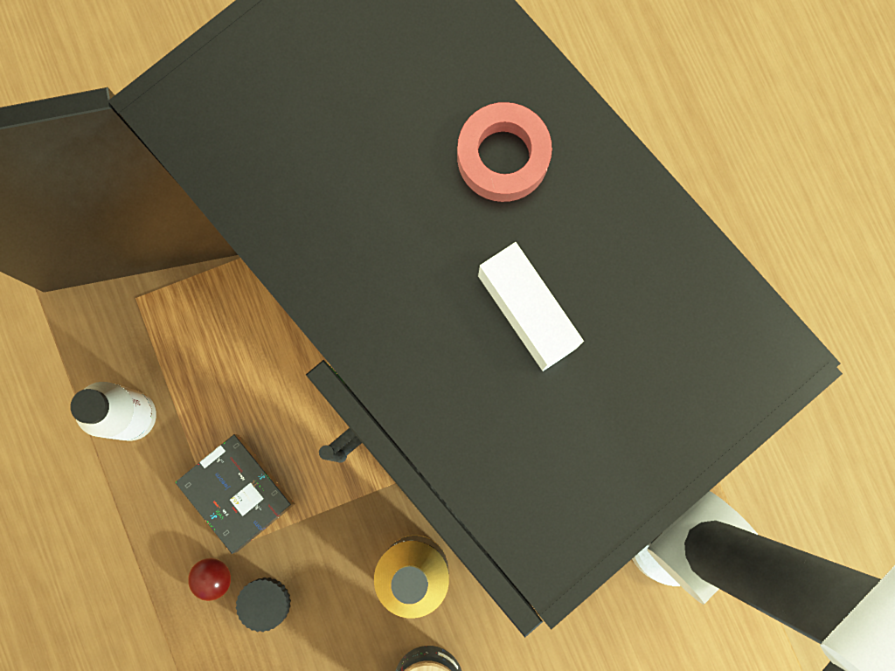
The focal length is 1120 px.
1. Tell me if the point at (337, 107) is nearer to the camera than 33 centimeters. True or false?
False
2. please estimate depth for the block at pixel (529, 306)
In cm, please.
63.4
3. Using depth, how far is the bottle at pixel (412, 577) from the block at pixel (529, 306) in cm?
35.7
4. Order the bottle at pixel (412, 577) and the cap at pixel (263, 605) by distance to the camera: which is closest?
bottle
5. Depth-wise, which is further back, the box at pixel (234, 493) or the point at (107, 499)?
point at (107, 499)
6. Quick one: depth of the point at (294, 344) in cm?
111.2
7. Depth reading at the point at (766, 330) in cm?
66.7
